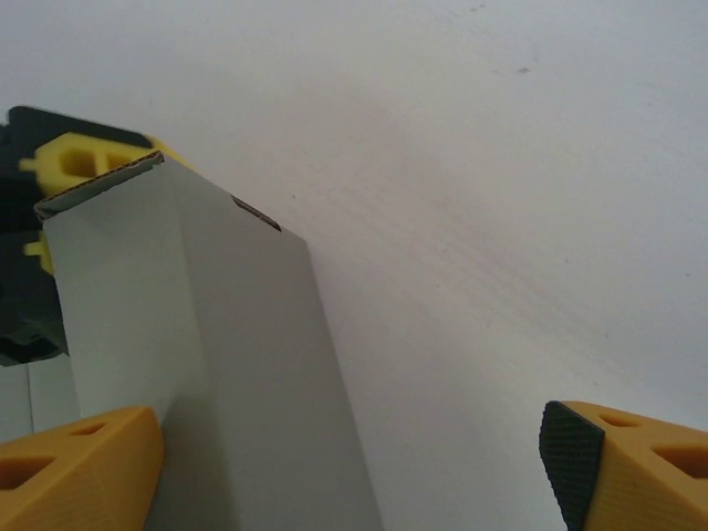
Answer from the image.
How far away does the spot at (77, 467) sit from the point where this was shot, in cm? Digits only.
6.7
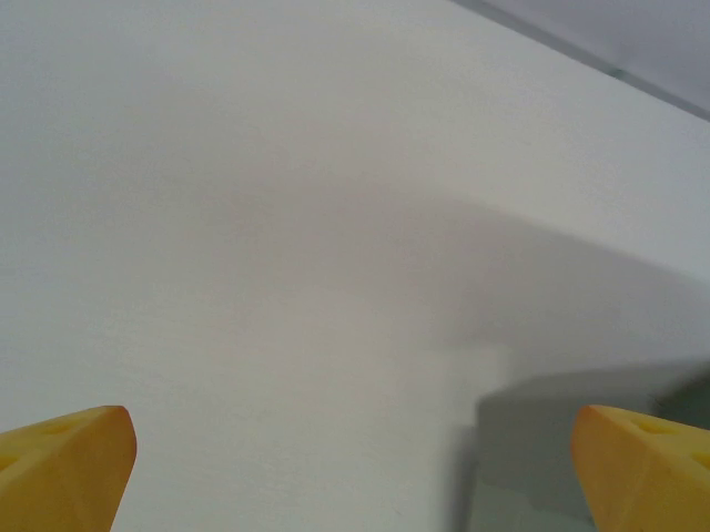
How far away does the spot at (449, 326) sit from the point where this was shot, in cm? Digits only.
27.1
